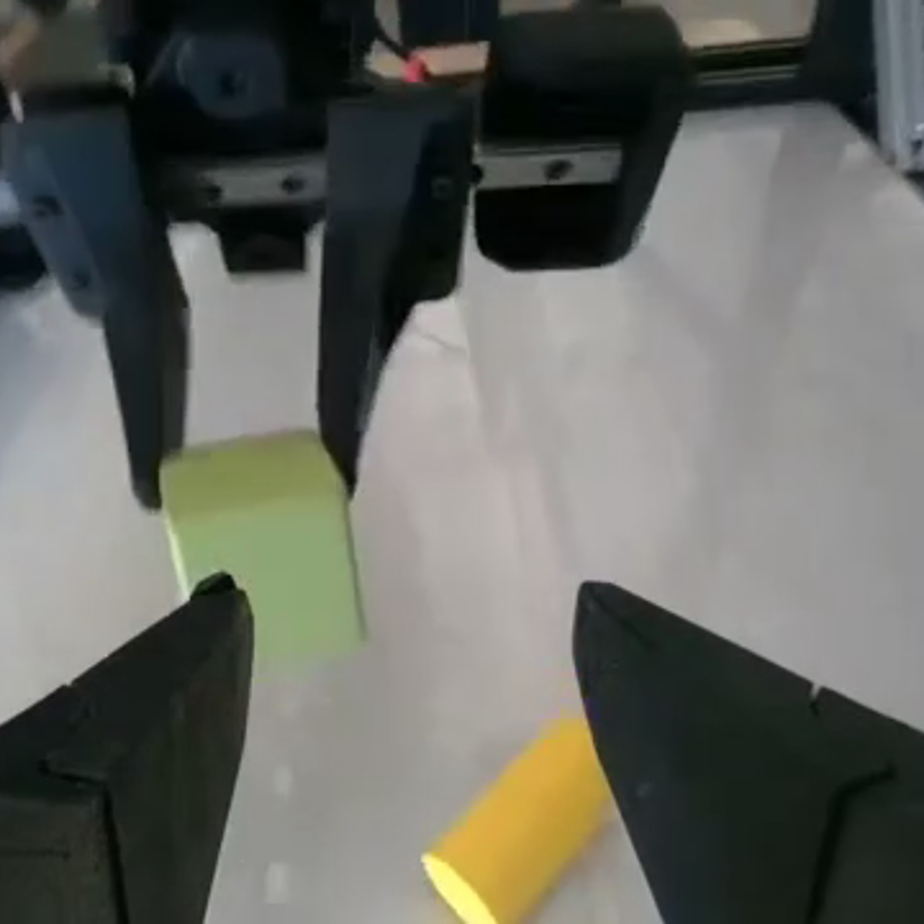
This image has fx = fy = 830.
Query: Looking at this photo, which side of the yellow block near (496, 861) holds the light green block near (257, 504), left or right?
Result: Left
Query: Compared with the light green block near (257, 504), does the yellow block near (496, 861) need the focus ring turned more toward minimum focus?
Result: No
Query: With fake shallow focus locked on the nearest part of the scene, which of the light green block near (257, 504) or the yellow block near (496, 861) would look crisper?
Result: The light green block
Query: To make the light green block near (257, 504)'s bounding box enclose the yellow block near (496, 861) as well, do you extend it on the left or right side?
Result: Right
Query: Does a band rising from the image's bottom edge touch the yellow block near (496, 861) before it touches the light green block near (257, 504)?
Result: Yes
